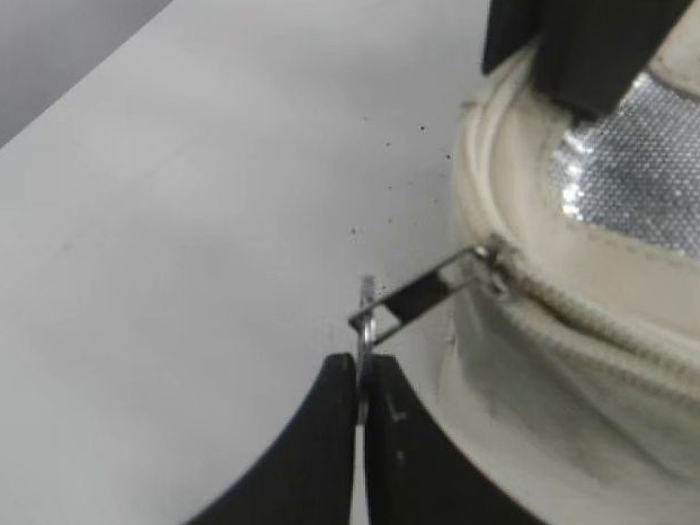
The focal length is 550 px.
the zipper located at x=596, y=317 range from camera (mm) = 81
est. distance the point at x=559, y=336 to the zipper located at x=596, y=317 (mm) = 6
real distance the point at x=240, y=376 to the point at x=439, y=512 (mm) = 124
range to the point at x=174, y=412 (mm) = 176
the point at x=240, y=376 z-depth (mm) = 181
